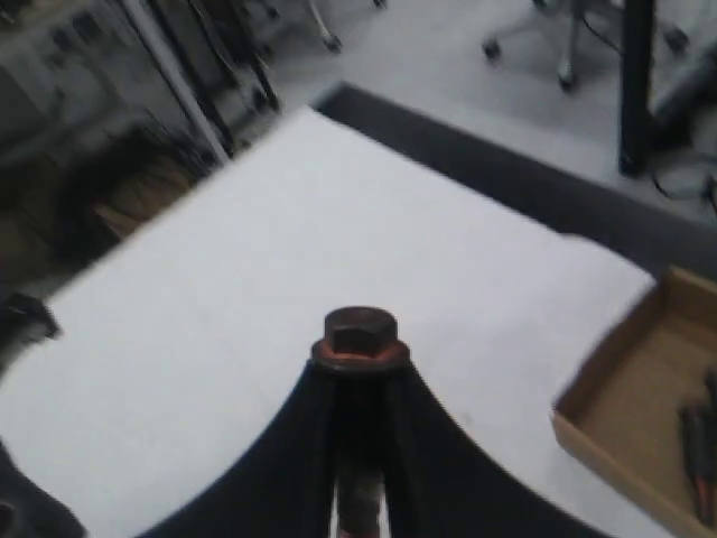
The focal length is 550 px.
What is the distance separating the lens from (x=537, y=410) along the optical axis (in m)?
0.412

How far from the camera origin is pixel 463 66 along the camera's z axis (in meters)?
2.015

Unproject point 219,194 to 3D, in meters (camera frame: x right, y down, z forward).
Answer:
(-0.182, -0.064, 0.707)

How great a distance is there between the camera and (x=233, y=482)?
7.1 centimetres

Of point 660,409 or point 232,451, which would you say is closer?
point 660,409

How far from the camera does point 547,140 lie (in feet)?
5.394

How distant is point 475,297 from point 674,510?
0.221 m

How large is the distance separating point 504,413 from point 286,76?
6.988 feet

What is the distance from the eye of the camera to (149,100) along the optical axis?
8.156 feet

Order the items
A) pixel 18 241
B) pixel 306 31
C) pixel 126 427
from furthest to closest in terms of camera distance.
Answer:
1. pixel 306 31
2. pixel 18 241
3. pixel 126 427

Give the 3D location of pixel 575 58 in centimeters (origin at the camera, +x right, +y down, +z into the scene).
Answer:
(69.1, -59.4, 177.4)

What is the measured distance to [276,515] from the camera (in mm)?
63

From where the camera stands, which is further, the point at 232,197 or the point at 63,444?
the point at 232,197

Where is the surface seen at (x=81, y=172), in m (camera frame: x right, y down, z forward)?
(-0.951, -0.245, 1.886)

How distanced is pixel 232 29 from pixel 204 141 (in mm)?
540

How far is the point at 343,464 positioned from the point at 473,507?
0.048 meters

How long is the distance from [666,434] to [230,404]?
346mm

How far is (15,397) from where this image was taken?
576 mm

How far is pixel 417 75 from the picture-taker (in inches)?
81.16

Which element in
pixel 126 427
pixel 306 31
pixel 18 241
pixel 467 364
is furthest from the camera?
pixel 306 31

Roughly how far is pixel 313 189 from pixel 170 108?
76.97 inches

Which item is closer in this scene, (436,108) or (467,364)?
(467,364)

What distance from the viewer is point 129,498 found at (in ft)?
1.521
